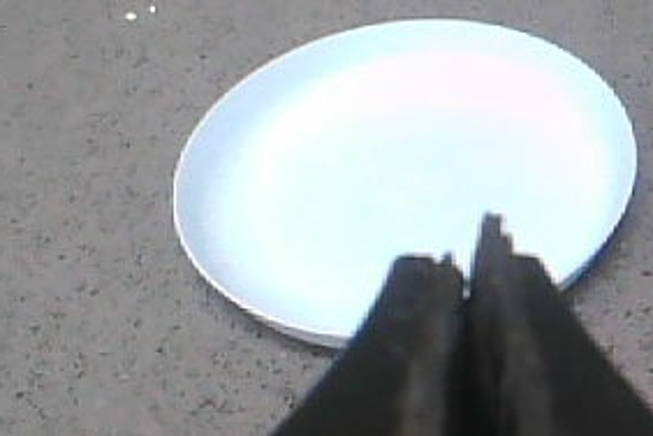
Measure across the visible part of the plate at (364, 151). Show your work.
True span ≈ 18.3 cm
Opposite edges: (179, 231), (627, 112)
Span in pixels = √((627 - 179)² + (231 - 112)²) = 464 px
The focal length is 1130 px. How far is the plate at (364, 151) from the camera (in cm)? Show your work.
Depth = focal length × true span / span in pixels = 1130 × 18.3 / 464 = 44.6 cm
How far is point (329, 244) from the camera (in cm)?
44.4
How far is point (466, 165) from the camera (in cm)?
47.4
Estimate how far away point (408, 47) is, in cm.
52.0
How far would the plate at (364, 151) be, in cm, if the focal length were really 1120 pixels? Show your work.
Depth = focal length × true span / span in pixels = 1120 × 18.3 / 464 = 44.2 cm
